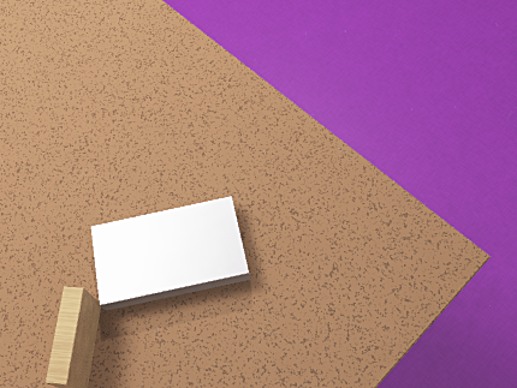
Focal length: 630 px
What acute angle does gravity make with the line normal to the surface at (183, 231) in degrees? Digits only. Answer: 0
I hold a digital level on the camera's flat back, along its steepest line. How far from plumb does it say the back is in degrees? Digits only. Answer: 67
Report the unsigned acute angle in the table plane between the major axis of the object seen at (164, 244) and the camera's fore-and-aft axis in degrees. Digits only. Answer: 81
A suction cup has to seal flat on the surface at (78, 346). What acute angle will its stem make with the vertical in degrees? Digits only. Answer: 89
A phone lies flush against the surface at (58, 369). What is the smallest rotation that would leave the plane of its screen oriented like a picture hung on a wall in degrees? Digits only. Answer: 90
